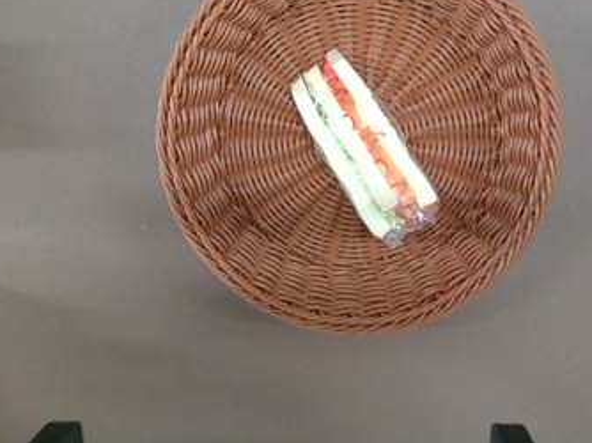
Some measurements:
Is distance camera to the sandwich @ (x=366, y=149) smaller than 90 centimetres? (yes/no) Yes.
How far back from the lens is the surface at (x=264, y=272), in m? 0.544 metres.
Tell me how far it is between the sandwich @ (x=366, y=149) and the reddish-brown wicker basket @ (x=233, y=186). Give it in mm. 141 millimetres.
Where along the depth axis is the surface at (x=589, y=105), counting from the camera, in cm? 52.8 centimetres.
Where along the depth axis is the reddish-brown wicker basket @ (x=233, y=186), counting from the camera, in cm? 55.4 centimetres.
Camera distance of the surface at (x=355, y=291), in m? 0.548 metres.
